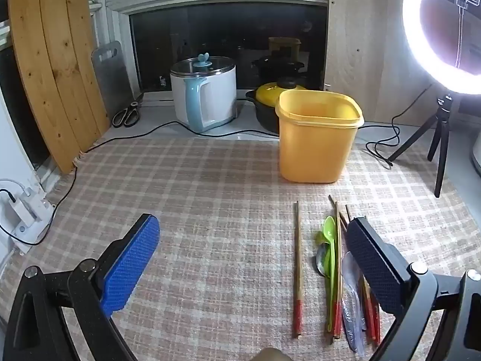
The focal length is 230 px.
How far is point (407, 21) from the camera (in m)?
0.302
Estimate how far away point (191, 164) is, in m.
0.465
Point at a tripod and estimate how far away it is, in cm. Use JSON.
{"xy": [442, 116], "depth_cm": 34.4}
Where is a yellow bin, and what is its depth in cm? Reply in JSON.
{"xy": [319, 123], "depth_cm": 33.2}
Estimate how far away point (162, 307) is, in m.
0.232
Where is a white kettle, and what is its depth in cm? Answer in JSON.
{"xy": [203, 82], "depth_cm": 48.9}
